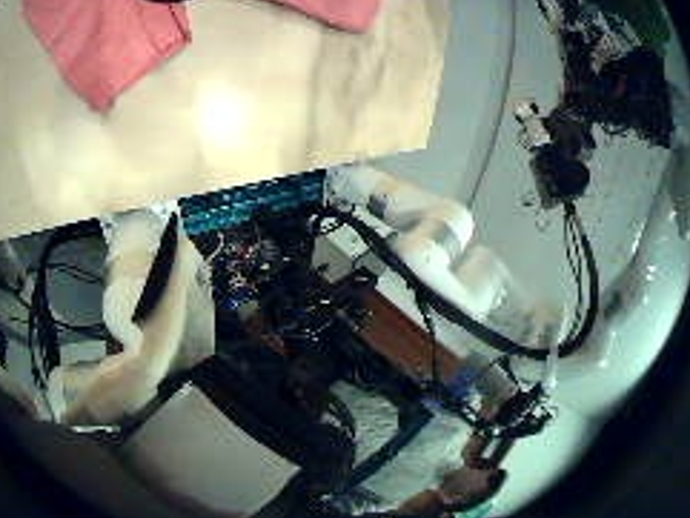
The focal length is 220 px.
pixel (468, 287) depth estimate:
33 cm.
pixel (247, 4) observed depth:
12 cm.
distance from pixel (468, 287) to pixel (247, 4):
51 cm.
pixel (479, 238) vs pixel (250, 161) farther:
Pixel (479, 238).
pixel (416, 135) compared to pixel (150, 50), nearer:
Pixel (150, 50).
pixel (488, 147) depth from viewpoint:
87 cm.
